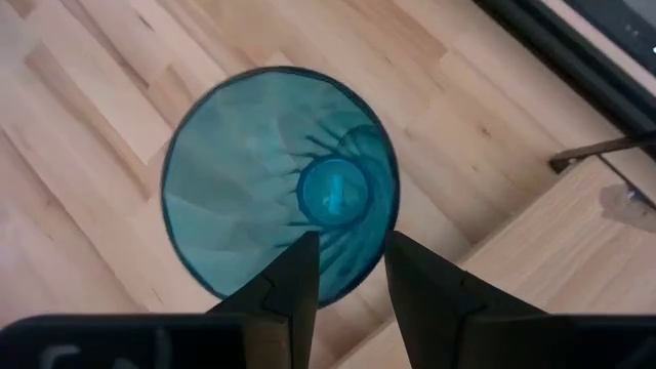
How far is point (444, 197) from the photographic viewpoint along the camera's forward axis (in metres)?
0.255

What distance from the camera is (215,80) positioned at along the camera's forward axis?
29.5cm

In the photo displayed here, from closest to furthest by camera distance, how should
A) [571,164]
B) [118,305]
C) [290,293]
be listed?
[290,293] → [571,164] → [118,305]

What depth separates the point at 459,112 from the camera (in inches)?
10.05

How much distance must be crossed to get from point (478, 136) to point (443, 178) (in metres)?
0.041

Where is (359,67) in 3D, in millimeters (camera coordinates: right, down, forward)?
(28, -98, 271)

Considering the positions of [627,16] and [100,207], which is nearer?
[627,16]

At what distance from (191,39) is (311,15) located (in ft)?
0.372

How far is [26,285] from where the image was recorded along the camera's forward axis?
32.4cm

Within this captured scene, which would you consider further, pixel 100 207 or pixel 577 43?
pixel 100 207

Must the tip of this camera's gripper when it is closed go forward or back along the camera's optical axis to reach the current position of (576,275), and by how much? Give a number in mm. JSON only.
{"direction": "forward", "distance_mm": 91}

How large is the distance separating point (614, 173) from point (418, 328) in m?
0.198

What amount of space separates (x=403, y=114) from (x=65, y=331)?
0.256 metres

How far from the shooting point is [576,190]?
0.661 feet

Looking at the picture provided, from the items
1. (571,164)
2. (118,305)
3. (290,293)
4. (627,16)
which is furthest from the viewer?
(118,305)

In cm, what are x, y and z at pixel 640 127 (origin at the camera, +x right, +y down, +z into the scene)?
(21.3, -4.0, 22.2)

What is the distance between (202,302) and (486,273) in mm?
230

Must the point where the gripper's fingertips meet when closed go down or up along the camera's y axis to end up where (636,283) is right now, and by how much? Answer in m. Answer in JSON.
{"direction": "down", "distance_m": 0.039}

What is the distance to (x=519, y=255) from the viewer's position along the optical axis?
0.206 m

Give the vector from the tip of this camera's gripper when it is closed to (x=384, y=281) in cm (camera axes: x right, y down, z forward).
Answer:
(3.6, 5.6, 15.2)

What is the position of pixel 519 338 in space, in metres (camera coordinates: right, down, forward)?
(0.027, 0.021, 0.045)

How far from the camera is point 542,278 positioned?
0.203 meters

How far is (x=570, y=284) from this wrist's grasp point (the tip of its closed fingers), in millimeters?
172

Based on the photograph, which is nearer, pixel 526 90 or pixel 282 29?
pixel 526 90

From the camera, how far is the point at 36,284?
0.322 meters

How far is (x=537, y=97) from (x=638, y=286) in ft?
0.454

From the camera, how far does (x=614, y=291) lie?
0.644 ft
